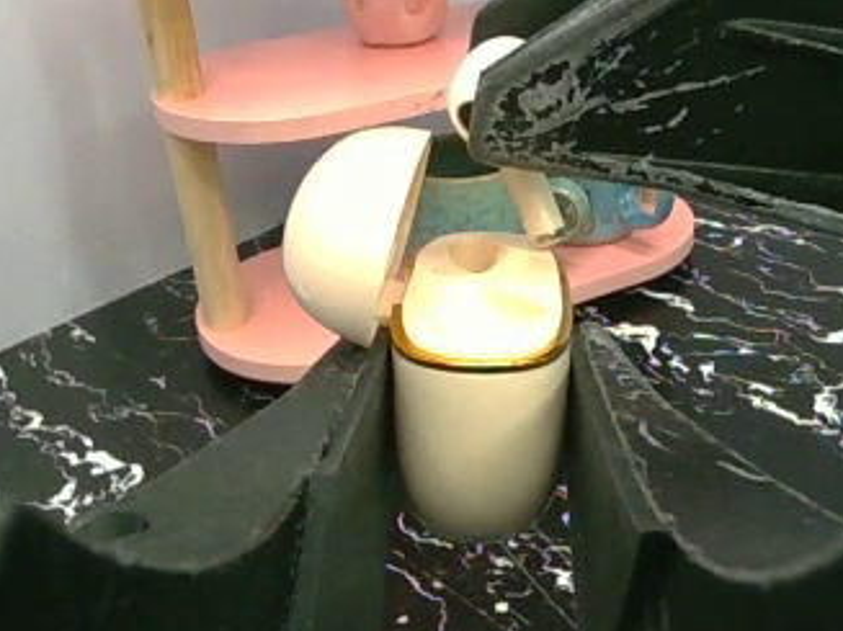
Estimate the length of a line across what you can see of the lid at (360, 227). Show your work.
Actual span ≈ 1.4 cm
Edges: (292, 208), (406, 240)
Apparent span = sqrt((406 - 292)^2 + (240 - 208)^2) = 118 px
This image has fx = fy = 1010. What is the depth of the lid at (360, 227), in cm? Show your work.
Depth = focal length * actual span / apparent span = 1010 * 1.4 / 118 = 12.0 cm
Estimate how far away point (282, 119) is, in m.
0.58
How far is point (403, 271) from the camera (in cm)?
13.1
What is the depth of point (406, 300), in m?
0.13
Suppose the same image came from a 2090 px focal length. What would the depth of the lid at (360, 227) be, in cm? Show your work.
Depth = focal length * actual span / apparent span = 2090 * 1.4 / 118 = 24.8 cm
